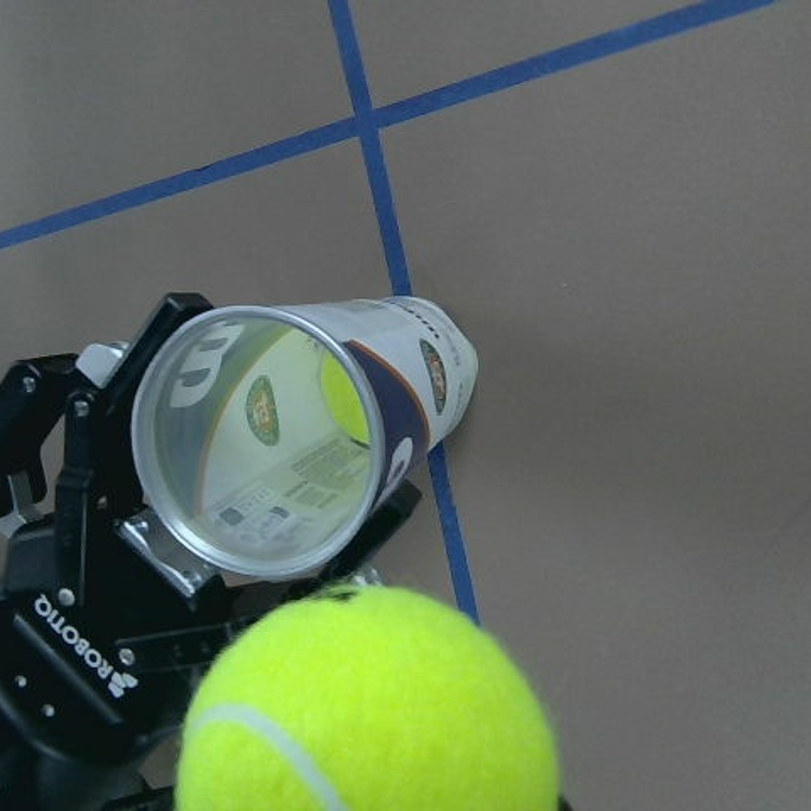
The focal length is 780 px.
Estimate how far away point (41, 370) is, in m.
0.229
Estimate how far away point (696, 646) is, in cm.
38.4
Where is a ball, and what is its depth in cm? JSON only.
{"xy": [364, 700], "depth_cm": 11.2}
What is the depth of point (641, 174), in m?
0.360
